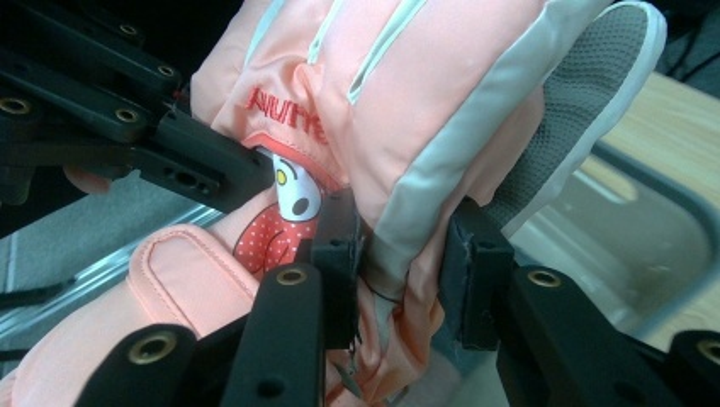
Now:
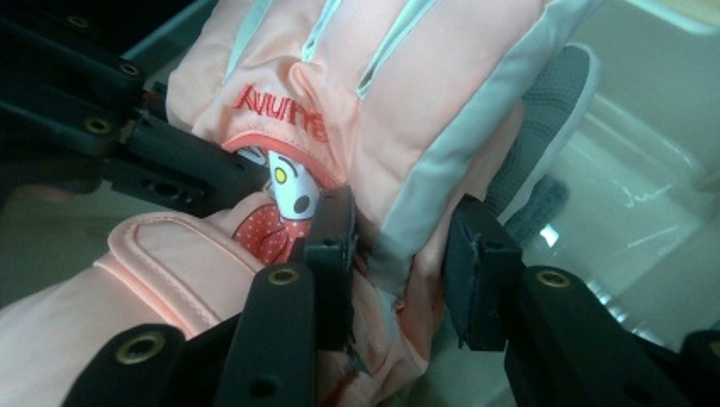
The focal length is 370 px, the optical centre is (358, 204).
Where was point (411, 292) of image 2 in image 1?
moved
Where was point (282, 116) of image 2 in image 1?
moved
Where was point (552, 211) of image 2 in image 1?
hidden
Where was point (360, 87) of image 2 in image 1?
moved
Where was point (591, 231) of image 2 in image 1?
hidden
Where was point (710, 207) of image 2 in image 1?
[637, 299]
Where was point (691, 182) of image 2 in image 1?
[625, 282]
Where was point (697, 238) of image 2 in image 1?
[629, 318]
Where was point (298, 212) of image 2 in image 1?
moved
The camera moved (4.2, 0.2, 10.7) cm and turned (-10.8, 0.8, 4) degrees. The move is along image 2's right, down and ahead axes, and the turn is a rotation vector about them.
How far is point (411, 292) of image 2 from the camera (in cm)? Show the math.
In image 1: it moved, so can't triangulate
Estimated depth ~ 9.6 cm
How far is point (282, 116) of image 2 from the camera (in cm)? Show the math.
In image 1: it moved, so can't triangulate
Estimated depth ~ 8.9 cm
